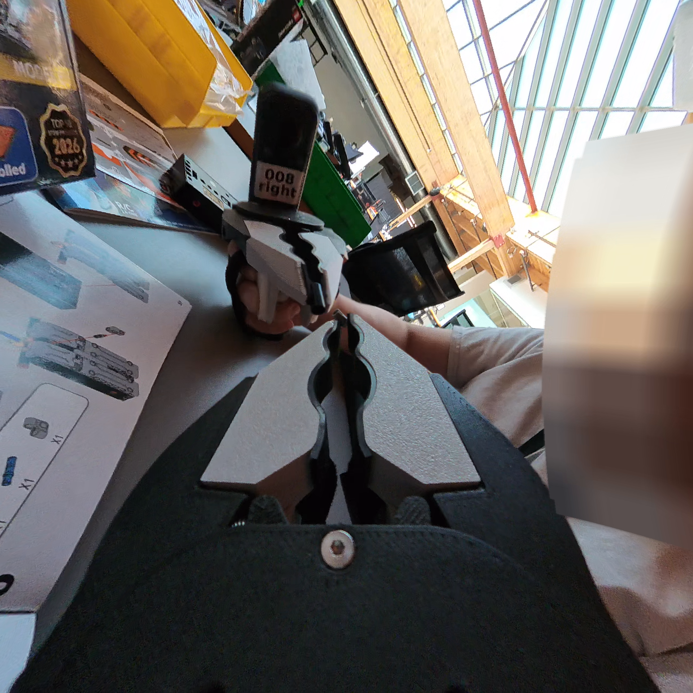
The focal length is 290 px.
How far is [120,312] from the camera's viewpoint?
17.5cm

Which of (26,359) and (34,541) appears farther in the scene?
(26,359)

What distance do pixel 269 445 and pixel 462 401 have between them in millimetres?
56

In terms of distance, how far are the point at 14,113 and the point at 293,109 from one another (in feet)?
0.506

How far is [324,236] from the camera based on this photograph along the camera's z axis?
9.04 inches

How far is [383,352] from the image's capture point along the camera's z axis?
107 millimetres

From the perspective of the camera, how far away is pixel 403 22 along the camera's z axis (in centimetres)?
474.6

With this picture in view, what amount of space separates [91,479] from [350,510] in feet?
0.664

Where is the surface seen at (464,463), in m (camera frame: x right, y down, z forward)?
(0.028, 0.027, 0.068)

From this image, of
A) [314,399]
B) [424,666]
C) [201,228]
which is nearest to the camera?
[424,666]

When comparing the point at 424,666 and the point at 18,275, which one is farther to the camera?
the point at 18,275

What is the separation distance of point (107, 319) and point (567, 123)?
7.267m

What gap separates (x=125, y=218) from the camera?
0.712 ft

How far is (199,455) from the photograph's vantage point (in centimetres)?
7.0

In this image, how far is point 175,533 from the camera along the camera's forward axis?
0.184 feet

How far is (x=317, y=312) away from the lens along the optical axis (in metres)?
0.152

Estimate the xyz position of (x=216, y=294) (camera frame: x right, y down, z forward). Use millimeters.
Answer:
(-119, -48, 266)
